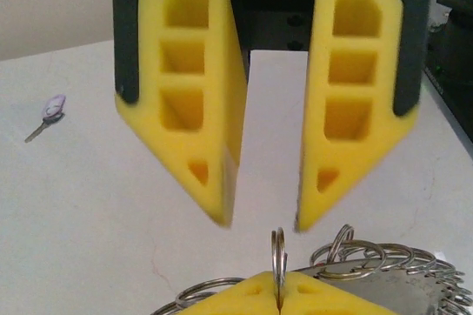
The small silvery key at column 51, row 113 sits 0.425 meters from the camera.
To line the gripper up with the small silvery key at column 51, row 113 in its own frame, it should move 0.285 meters to the left and 0.056 meters down.
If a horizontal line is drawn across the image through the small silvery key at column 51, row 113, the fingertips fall below it.
